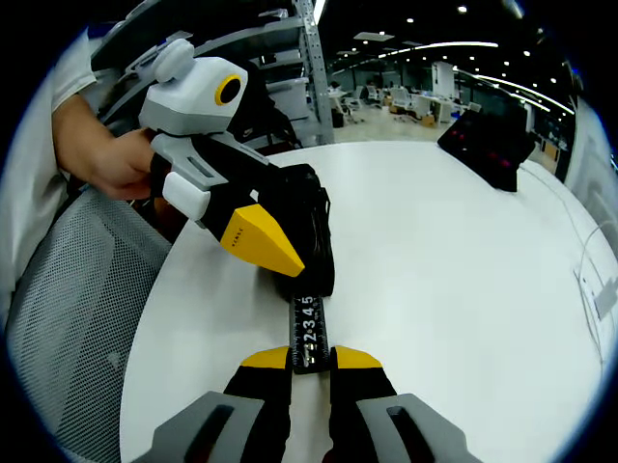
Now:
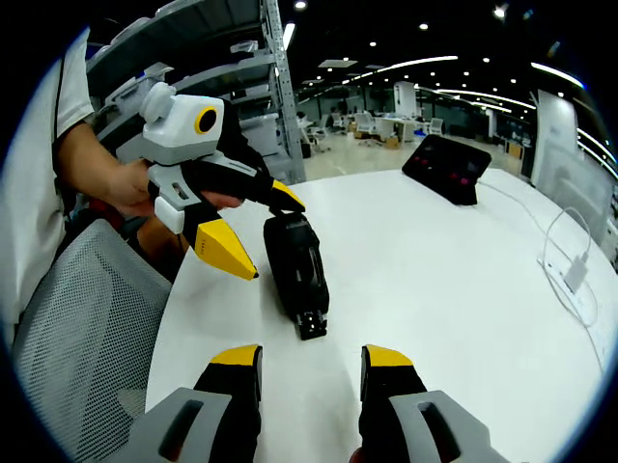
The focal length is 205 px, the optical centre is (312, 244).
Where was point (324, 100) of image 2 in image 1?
[360, 72]
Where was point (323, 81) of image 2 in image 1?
[359, 53]
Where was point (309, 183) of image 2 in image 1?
[338, 145]
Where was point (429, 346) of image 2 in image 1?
[448, 356]
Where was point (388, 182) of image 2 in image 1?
[421, 154]
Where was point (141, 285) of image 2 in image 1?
[139, 245]
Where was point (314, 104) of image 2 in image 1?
[349, 75]
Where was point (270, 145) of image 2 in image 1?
[299, 109]
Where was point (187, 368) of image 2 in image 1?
[168, 339]
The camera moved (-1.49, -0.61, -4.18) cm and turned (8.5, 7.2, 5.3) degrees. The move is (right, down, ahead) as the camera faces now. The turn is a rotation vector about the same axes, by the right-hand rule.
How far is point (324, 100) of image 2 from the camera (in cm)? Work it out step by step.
Same point in image 1: (360, 72)
Lens distortion: too large to triangulate
Estimated depth: about 454.7 cm
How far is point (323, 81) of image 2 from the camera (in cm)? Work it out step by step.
Same point in image 1: (359, 53)
Lens distortion: too large to triangulate
Estimated depth: about 423.6 cm
